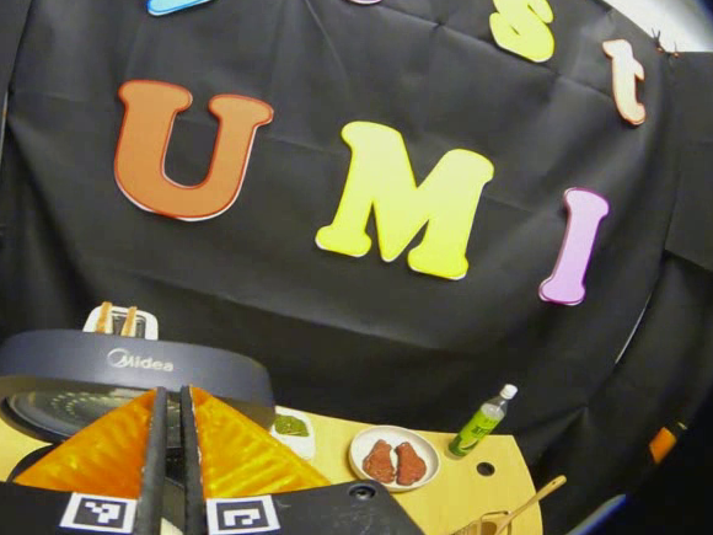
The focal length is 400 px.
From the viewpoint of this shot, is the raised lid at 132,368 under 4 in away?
No
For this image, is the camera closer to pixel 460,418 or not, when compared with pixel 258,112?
No
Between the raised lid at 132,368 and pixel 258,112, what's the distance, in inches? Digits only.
26.8
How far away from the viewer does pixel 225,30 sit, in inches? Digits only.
25.4
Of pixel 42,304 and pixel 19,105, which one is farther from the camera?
pixel 42,304
